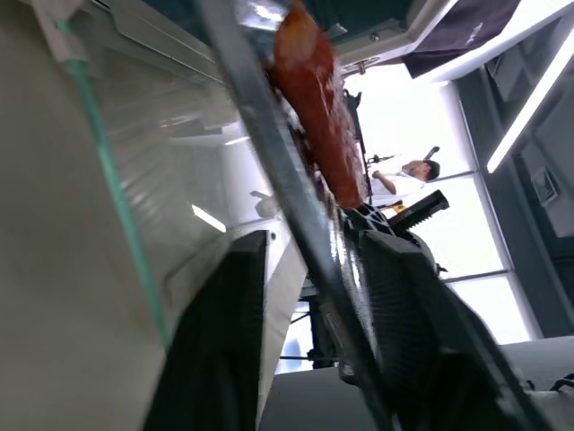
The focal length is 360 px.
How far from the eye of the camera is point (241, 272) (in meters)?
0.075

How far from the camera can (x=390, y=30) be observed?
35.6cm

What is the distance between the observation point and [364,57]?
0.382 metres

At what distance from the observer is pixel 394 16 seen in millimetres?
345

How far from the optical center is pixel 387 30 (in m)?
0.356

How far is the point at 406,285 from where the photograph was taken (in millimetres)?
71

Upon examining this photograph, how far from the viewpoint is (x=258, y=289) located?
7.6 cm

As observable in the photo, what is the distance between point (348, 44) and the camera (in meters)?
0.368

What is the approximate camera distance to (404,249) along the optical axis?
8.2 cm
